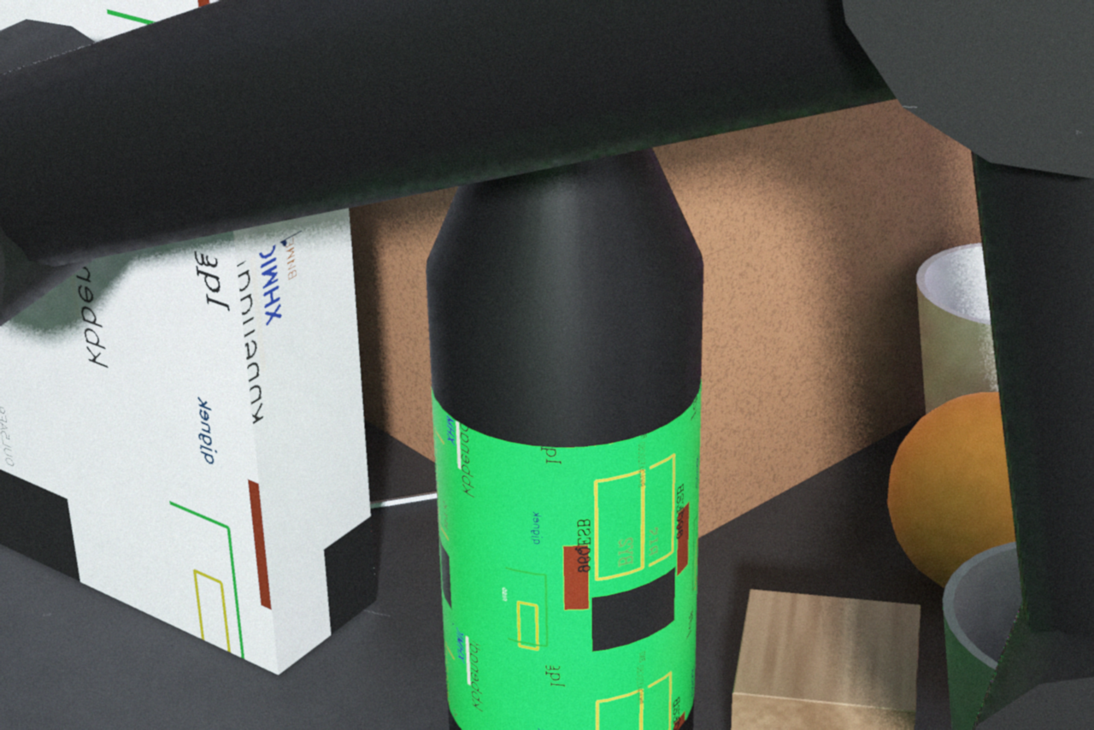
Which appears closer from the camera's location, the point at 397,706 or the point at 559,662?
the point at 559,662

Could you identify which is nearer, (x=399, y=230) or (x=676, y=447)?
(x=676, y=447)

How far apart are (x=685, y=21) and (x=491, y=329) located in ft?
0.65

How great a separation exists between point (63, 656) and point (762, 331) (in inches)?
10.87

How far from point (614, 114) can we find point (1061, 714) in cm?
13.1

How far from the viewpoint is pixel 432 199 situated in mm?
757

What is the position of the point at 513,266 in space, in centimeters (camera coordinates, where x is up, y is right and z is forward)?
(2.5, -0.9, 52.4)

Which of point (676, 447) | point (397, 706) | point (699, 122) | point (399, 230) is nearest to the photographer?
point (699, 122)

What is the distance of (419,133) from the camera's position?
39.9 centimetres

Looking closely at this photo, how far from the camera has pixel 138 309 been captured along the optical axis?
661 mm

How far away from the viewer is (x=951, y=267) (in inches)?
31.40

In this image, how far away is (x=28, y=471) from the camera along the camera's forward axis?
74.0 centimetres

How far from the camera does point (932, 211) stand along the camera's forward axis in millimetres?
796

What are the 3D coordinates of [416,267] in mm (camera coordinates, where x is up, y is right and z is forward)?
(37, -50, 781)

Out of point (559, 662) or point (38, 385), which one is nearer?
point (559, 662)

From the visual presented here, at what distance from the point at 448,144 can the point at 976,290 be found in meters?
0.45

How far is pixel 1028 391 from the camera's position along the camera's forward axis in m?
0.34

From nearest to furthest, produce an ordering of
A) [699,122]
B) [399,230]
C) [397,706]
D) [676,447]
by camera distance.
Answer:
[699,122] < [676,447] < [397,706] < [399,230]

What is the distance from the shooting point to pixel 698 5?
0.34 m

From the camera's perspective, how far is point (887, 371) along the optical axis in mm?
815

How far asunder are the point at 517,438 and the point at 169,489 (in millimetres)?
193

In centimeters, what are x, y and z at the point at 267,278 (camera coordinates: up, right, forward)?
(2.7, -8.7, 63.7)

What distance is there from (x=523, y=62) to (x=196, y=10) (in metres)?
0.12
